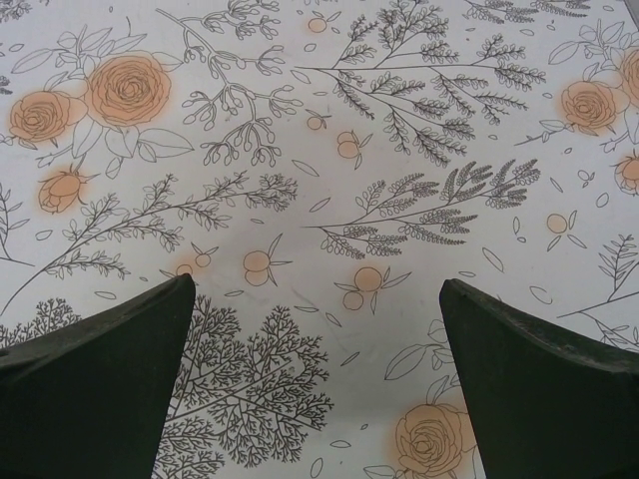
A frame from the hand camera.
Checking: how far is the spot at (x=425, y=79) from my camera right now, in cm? about 19.1 cm
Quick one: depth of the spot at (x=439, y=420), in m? about 0.154 m
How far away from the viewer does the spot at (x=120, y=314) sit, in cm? about 10.3 cm
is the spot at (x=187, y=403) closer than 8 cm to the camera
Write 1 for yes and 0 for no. 0
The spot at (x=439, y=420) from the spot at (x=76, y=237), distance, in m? about 0.169 m
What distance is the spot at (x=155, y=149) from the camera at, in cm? about 17.8 cm
